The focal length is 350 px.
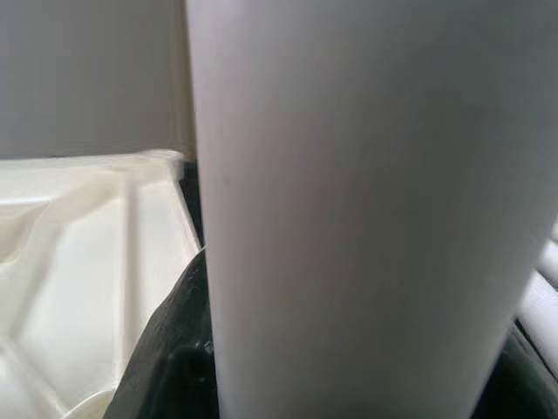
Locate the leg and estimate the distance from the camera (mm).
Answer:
(349, 218), 47 mm

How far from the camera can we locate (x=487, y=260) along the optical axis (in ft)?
0.165

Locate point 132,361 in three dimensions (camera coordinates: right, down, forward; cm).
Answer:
(-2.6, 2.8, 6.2)

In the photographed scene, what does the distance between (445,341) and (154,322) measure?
5.0cm

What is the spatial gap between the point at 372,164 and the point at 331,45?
15mm

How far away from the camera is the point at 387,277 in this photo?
5.0 centimetres

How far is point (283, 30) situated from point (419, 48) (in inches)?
0.62

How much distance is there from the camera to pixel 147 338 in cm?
6.3

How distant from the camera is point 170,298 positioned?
6.9cm

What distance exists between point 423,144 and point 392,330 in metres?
0.028

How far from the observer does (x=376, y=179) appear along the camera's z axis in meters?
0.045

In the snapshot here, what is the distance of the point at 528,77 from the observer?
0.134 ft

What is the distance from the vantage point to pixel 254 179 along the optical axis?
5.0 centimetres

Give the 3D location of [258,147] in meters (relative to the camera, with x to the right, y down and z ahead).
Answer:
(-0.003, -0.008, 0.048)

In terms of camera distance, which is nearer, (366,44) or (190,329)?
(366,44)

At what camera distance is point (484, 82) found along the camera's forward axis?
1.61 inches
